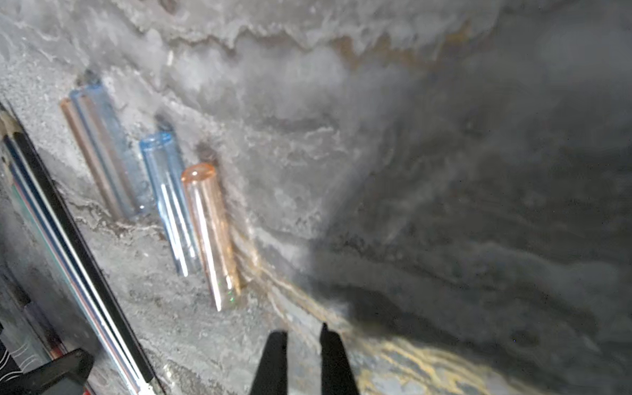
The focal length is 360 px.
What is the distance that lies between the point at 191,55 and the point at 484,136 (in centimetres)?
7.4

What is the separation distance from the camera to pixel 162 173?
11.3cm

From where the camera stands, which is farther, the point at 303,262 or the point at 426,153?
the point at 303,262

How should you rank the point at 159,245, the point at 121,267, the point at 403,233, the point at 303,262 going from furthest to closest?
the point at 121,267 → the point at 159,245 → the point at 303,262 → the point at 403,233

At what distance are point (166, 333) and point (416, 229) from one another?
159 millimetres

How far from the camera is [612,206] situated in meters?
0.06

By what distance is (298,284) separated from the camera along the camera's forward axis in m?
0.11

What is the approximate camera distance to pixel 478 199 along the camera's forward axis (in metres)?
0.07

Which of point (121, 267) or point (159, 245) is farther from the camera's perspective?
point (121, 267)

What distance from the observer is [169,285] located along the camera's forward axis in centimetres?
16.2

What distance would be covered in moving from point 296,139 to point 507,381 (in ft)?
0.23

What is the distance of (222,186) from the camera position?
110mm

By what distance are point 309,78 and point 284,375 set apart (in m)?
0.06

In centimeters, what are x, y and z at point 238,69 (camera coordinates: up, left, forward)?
(3.0, 1.9, 8.5)

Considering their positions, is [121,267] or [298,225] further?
[121,267]

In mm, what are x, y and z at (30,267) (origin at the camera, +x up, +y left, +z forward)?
(-52, 236, 302)

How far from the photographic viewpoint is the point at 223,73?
88mm

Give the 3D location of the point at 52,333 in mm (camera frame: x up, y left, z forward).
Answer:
(-118, 250, 353)

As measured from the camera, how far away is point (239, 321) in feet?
0.46

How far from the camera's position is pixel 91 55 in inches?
4.61

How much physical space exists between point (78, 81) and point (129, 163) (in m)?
0.04

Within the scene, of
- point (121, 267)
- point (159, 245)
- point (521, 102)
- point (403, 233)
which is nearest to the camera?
point (521, 102)

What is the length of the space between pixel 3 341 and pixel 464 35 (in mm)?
850
